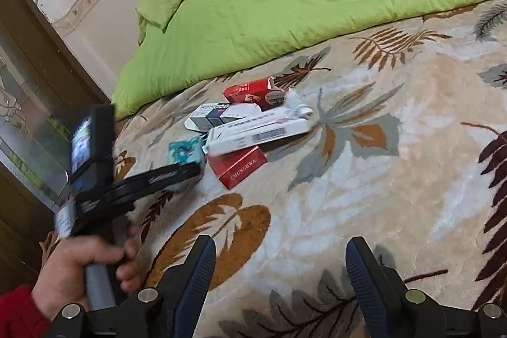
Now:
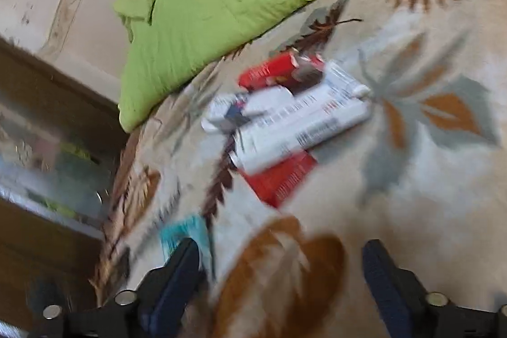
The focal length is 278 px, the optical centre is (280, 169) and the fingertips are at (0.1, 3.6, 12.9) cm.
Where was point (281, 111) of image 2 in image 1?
[248, 119]
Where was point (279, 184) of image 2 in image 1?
[235, 170]
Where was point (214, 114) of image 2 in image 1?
[197, 114]
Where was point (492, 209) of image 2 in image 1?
[383, 195]
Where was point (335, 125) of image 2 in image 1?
[282, 133]
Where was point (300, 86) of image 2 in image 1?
[268, 106]
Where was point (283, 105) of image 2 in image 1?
[251, 116]
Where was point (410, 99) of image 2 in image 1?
[345, 126]
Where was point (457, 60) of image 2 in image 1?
[388, 103]
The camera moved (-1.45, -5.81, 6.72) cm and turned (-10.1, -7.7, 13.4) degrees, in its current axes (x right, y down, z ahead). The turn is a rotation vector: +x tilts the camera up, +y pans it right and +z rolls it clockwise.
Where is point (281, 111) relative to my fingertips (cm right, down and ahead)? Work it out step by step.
Match in image 1: (248, 119)
Lens distortion: small
Corrected for the turn = (248, 119) rotated by (10.1, 7.7, -13.4) degrees = (268, 72)
Disparity in y = 72 - 111 = -39 px
Pixels from centre = 72 - 169 = -97 px
Depth = (focal length × move down - pixels from centre × move ahead) / disparity = (278 × (-5.81) - (-97) × 6.72) / (-39) = (-1615.18 - (-651.84)) / (-39) = -963.34 / (-39) = 24.7 cm
Right of the camera = (x - centre x) × depth / focal length = (281 - 280) × 24.7 / 278 = 0.1 cm
Down from the camera = (y - centre y) × depth / focal length = (111 - 169) × 24.7 / 278 = -5.2 cm
From the fingertips = (right, down, depth) - fingertips = (0.1, -5.2, 24.7) - (0.1, 3.6, 12.9) = (0.0, -8.8, 11.8) cm
Would closing now pinch that exact spot? no
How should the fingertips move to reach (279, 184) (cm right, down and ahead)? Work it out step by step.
Match in image 1: (235, 170)
Lens distortion: small
Corrected for the turn = (235, 170) rotated by (10.1, 7.7, -13.4) degrees = (268, 127)
Disparity in y = 127 - 184 = -57 px
Pixels from centre = 127 - 169 = -42 px
Depth = (focal length × move down - pixels from centre × move ahead) / disparity = (278 × (-5.81) - (-42) × 6.72) / (-57) = (-1615.18 - (-282.24)) / (-57) = -1332.94 / (-57) = 23.4 cm
Right of the camera = (x - centre x) × depth / focal length = (279 - 280) × 23.4 / 278 = -0.1 cm
Down from the camera = (y - centre y) × depth / focal length = (184 - 169) × 23.4 / 278 = 1.3 cm
From the fingertips = (right, down, depth) - fingertips = (-0.1, 1.3, 23.4) - (0.1, 3.6, 12.9) = (-0.2, -2.3, 10.5) cm
Would closing now pinch that exact spot? no
